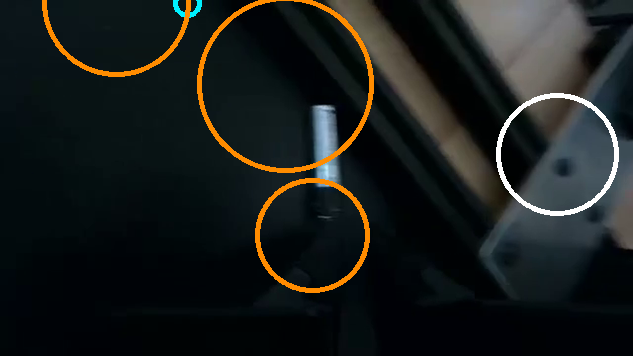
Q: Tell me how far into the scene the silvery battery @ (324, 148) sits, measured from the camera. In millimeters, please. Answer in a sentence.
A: From the viewpoint of this photo, the silvery battery @ (324, 148) is 135 millimeters away.
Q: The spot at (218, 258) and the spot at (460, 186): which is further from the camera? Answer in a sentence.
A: Of the spot at (218, 258) and the spot at (460, 186), the one sitting further away is the spot at (460, 186).
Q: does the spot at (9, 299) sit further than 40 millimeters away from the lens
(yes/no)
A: Yes.
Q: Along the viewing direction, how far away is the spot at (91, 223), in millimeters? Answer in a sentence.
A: From the viewpoint of this photo, the spot at (91, 223) is 108 millimeters away.
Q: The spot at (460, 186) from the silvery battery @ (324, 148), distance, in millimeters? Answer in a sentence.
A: Taking depth into account, the spot at (460, 186) and the silvery battery @ (324, 148) are 62 millimeters apart.
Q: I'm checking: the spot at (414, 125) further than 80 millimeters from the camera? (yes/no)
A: Yes.
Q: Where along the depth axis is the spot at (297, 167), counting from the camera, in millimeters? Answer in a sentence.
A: Along the camera's viewing axis, the spot at (297, 167) is 134 millimeters out.
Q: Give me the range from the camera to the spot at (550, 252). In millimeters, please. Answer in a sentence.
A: Looking through the camera, the spot at (550, 252) is about 149 millimeters away.
